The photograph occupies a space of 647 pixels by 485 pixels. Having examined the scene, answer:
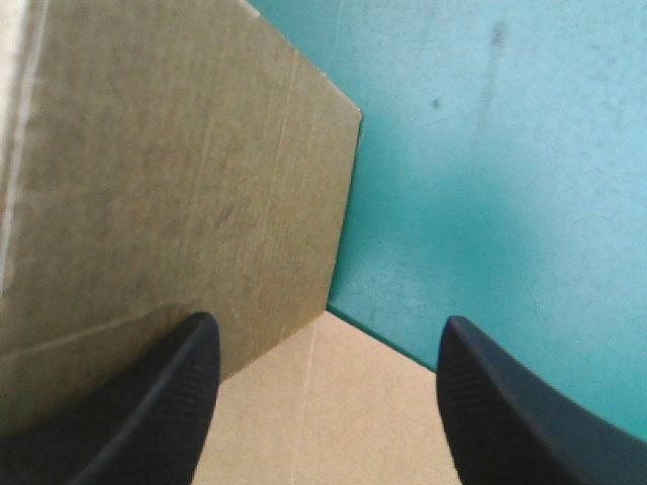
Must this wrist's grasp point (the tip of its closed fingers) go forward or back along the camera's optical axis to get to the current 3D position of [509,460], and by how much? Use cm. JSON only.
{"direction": "back", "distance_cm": 4.1}

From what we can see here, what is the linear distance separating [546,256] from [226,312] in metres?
0.150

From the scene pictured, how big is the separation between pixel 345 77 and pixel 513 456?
0.191 metres

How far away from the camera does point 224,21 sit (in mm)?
109

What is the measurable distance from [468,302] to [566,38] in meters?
0.121

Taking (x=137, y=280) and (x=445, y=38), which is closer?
(x=137, y=280)

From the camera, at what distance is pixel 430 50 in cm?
22.6

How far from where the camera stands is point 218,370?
0.122 meters

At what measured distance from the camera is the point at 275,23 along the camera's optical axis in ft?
0.805

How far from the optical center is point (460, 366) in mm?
104

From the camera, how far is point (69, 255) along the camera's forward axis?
83mm

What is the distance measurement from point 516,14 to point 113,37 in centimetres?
18.6

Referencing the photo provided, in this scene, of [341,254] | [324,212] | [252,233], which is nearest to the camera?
[252,233]

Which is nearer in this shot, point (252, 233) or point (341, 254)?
point (252, 233)

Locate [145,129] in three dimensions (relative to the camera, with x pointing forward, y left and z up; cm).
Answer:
(9.3, 3.3, 1.7)

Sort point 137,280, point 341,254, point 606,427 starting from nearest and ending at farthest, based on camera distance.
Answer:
point 606,427 → point 137,280 → point 341,254

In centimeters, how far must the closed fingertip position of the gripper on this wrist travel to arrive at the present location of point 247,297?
4.0

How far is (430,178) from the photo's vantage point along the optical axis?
0.232m

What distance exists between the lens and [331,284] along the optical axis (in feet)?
0.825

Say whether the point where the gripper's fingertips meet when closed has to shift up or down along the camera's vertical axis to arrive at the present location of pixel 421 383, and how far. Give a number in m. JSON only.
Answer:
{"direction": "down", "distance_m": 0.048}

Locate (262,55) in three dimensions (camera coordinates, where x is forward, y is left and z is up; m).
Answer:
(0.128, 0.015, 0.042)

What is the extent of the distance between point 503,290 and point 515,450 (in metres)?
0.159

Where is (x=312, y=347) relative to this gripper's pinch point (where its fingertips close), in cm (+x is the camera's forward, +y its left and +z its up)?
(13.6, 0.6, -3.4)

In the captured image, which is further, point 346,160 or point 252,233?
point 346,160

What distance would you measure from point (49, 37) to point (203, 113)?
0.133ft

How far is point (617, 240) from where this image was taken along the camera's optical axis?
21.4 cm

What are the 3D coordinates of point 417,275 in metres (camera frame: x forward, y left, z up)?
(0.239, -0.045, -0.027)
